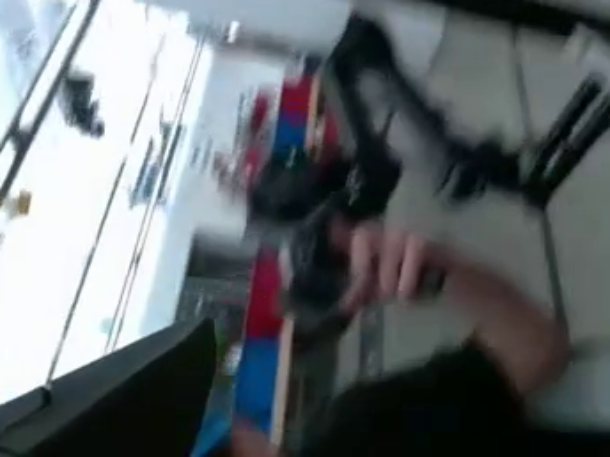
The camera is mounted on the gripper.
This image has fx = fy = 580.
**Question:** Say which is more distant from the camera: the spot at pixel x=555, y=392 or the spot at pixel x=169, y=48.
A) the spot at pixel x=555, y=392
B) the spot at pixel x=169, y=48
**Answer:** B

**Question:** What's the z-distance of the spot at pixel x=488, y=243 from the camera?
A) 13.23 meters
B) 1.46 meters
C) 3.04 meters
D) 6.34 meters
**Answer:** C

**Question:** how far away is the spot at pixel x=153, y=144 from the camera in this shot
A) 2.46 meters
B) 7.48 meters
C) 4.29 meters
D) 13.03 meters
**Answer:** C

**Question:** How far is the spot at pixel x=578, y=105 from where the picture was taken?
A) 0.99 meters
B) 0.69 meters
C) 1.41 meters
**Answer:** B

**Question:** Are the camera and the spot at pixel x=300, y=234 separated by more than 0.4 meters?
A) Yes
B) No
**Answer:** A

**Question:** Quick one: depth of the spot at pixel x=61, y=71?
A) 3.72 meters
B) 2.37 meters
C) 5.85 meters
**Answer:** A

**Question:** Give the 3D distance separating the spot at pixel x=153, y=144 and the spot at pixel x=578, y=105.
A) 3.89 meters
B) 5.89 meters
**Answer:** A

